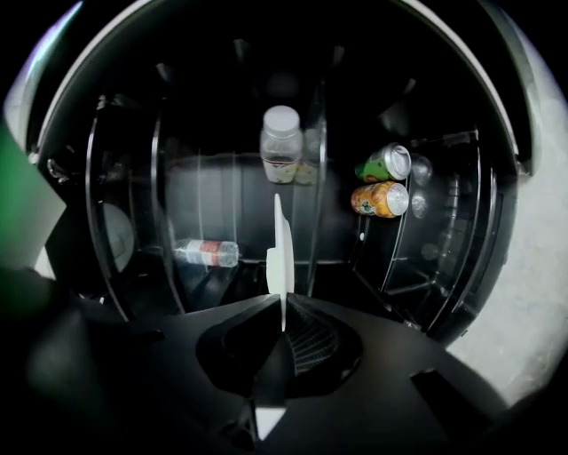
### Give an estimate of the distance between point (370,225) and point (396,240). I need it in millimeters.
83 millimeters

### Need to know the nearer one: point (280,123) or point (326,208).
point (280,123)

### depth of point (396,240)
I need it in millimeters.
224 millimeters

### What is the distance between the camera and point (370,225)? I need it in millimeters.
300 millimeters

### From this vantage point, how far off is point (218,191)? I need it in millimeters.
311 millimeters

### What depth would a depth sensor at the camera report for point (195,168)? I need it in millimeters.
296 millimeters

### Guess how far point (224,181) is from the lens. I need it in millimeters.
306 millimeters

